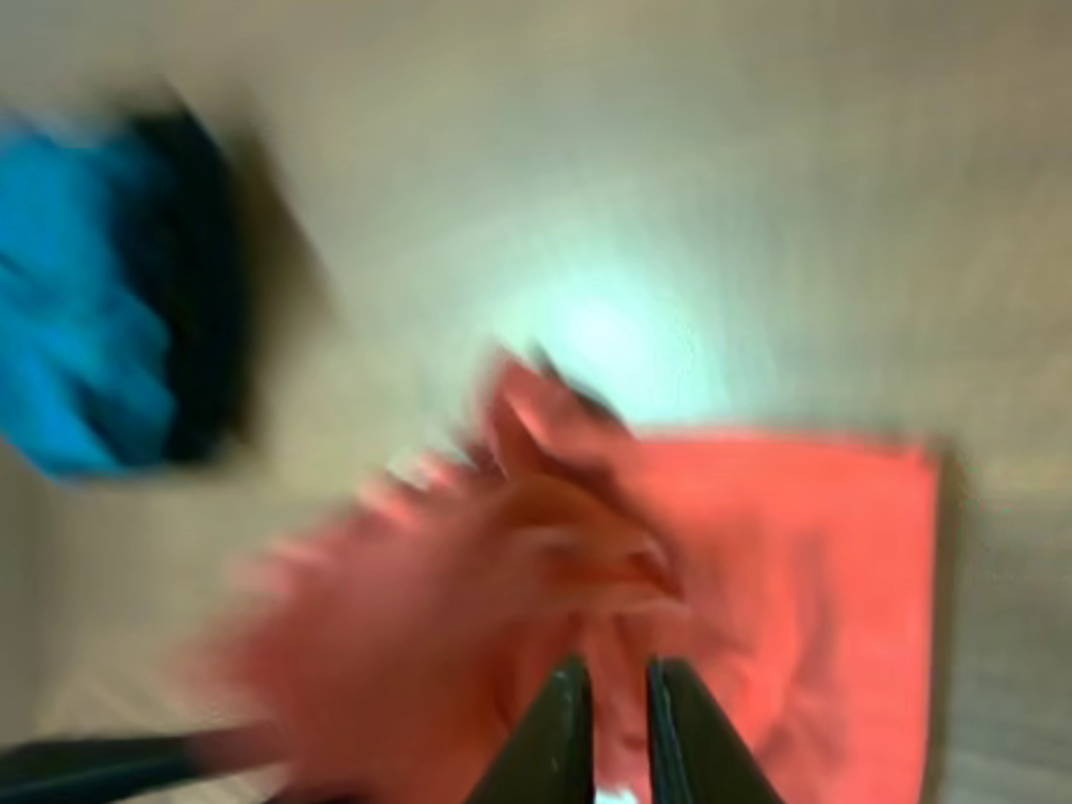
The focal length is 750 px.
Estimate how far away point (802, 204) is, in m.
0.282
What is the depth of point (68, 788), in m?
0.167
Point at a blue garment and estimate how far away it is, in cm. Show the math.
Position in the image: (54, 326)
Edge pixels: (73, 125), (131, 472)
Size in the image = √((131 − 73)² + (472 − 125)²) = 352 px
Physical size ≈ 22.1 cm
Depth = focal length × physical size ÷ size in the image = 750 × 22.1 ÷ 352 = 47.1 cm
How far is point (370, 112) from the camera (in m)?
0.446
